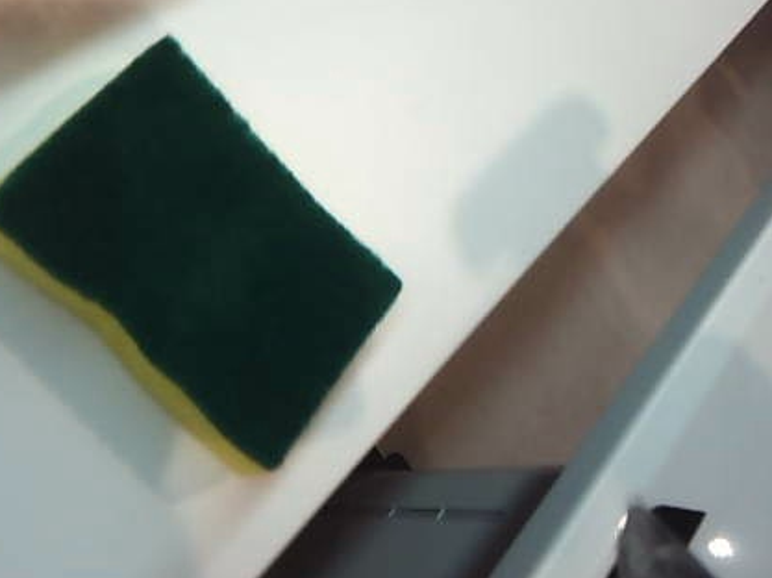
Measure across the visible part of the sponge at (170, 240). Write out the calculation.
Real span ≈ 10.0 cm
Endpoints: (63, 126), (320, 400)
Span in the image = √((320 − 63)² + (400 − 126)²) = 376 px
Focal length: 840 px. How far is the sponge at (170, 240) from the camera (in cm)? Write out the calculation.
Distance from the camera = focal length × real span / span in the image = 840 × 10.0 / 376 = 22.3 cm
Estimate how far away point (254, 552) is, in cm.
24.7
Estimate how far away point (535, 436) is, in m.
1.239
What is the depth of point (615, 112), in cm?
37.5
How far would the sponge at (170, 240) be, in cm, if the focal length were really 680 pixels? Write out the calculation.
Distance from the camera = focal length × real span / span in the image = 680 × 10.0 / 376 = 18.1 cm
